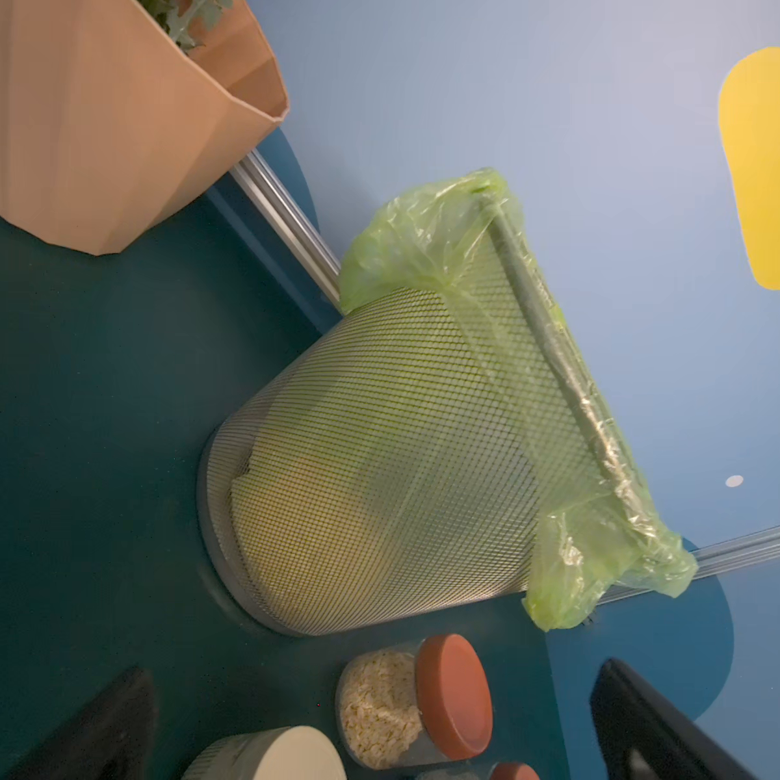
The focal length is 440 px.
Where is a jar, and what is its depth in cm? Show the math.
Pixel: (411, 697)
Opposite edges: (337, 711), (488, 693)
Span in the image = sqrt((488 - 337)**2 + (711 - 693)**2) = 152 px
Real span ~ 12.1 cm
Distance = focal length * real span / span in the image = 440 * 12.1 / 152 = 35.0 cm
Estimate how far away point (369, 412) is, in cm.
24.9
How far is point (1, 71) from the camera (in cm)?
22.0
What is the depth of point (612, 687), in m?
0.083
